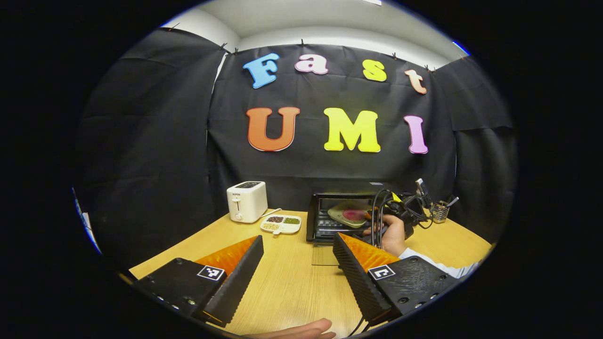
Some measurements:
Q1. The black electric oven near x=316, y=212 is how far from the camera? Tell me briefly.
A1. The black electric oven near x=316, y=212 sits about 17.6 in away.

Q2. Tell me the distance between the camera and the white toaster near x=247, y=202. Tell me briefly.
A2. The white toaster near x=247, y=202 sits about 22.3 in away.

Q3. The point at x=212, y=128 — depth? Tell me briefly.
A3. Depth: 30.6 in.

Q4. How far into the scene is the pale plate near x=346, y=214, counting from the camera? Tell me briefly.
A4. 21.6 in, roughly.

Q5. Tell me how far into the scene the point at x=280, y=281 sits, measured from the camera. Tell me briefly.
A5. Approximately 10.7 in.

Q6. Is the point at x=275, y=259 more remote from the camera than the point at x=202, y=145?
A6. No

